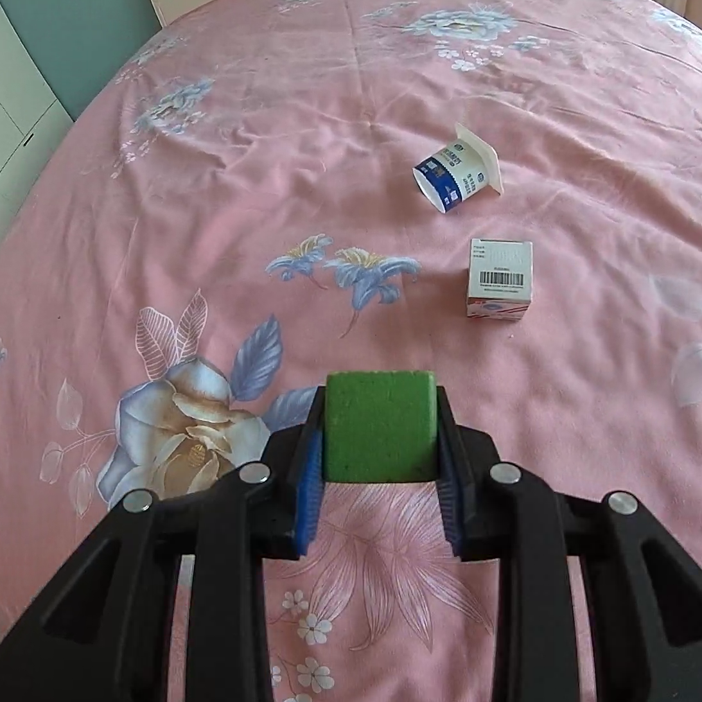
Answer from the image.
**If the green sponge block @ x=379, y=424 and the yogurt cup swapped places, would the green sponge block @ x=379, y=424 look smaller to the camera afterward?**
yes

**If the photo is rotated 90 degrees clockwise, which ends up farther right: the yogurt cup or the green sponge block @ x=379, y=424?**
the yogurt cup

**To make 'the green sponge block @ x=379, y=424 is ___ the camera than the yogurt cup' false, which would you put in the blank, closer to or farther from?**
farther from

